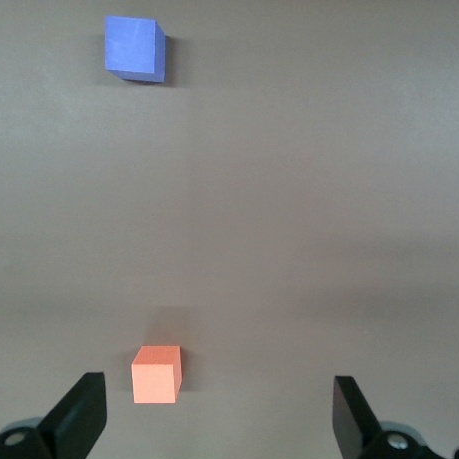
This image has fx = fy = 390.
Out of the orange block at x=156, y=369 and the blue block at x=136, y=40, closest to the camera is the blue block.
